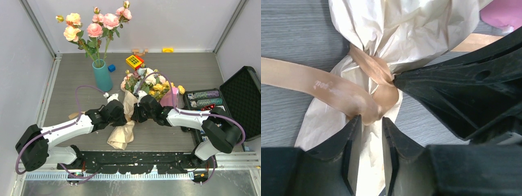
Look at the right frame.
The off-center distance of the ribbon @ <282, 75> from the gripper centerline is 0.087m to the left.
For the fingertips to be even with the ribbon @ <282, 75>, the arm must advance 0.047m.
